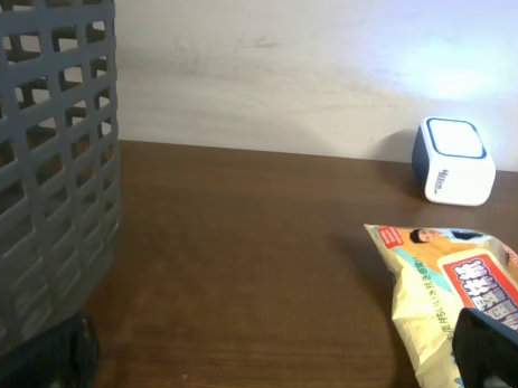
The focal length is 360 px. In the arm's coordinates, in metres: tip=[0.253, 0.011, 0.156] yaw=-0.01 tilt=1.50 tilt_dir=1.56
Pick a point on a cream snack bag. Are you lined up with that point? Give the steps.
Cream snack bag: pixel (458, 270)
Going straight down, the gripper lands: below the image
Offset right in the image ≈ 0.163 m
Offset up in the image ≈ 0.176 m
Image right, in the arm's axes = (cos(yaw), sin(yaw)) = (cos(-0.01), sin(-0.01)) = (1.000, -0.010)
Image up, in the arm's axes = (-sin(yaw), cos(yaw)) = (0.010, 1.000)
Move = offset right × image right + offset up × image up = 0.163 × (1.000, -0.010) + 0.176 × (0.010, 1.000) = (0.165, 0.174) m
Goal = tip + move = (0.253, 0.011) + (0.165, 0.174) = (0.418, 0.185) m
Length of the move = √(0.165² + 0.174²) = 0.240 m
Lined up (within 0.02 m)? 0.240 ≥ 0.02, so no
